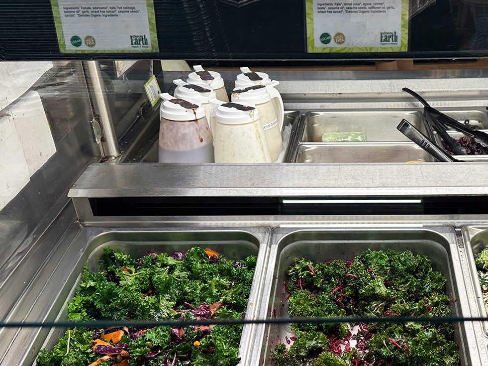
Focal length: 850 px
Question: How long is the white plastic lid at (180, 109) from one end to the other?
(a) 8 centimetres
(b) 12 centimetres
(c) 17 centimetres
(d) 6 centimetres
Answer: (a) 8 centimetres

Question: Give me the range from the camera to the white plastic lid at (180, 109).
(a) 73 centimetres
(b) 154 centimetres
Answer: (b) 154 centimetres

